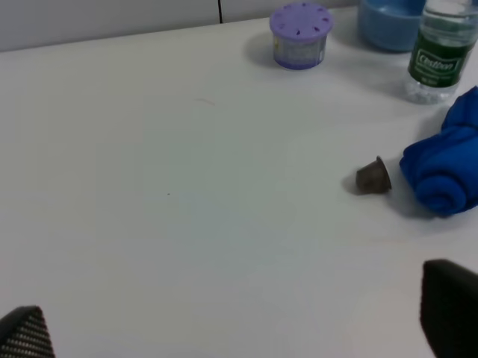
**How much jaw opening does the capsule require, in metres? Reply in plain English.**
The capsule is roughly 0.03 metres across.

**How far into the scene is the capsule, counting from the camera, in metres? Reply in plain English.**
The capsule has a depth from the camera of 0.44 metres.

